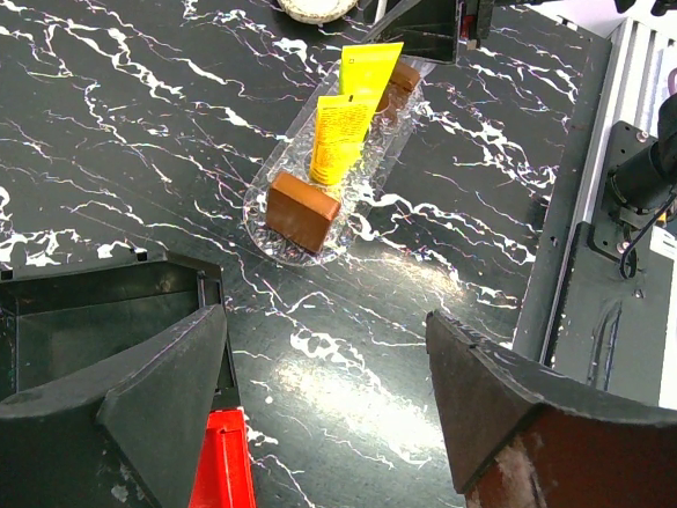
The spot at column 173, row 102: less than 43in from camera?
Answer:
Yep.
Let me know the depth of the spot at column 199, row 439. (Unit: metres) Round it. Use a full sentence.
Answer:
The spot at column 199, row 439 has a depth from the camera of 0.12m.
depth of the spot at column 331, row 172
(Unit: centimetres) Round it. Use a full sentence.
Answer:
Looking through the camera, the spot at column 331, row 172 is about 38cm away.
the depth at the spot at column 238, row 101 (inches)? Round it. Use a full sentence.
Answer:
From where the picture was taken, the spot at column 238, row 101 is about 19in away.
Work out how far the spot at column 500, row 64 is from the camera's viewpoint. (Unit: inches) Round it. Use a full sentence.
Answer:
Relative to the camera, the spot at column 500, row 64 sits at a depth of 23in.
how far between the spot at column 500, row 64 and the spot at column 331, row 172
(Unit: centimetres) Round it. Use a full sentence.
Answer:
Between the spot at column 500, row 64 and the spot at column 331, row 172, the distance is 35cm.
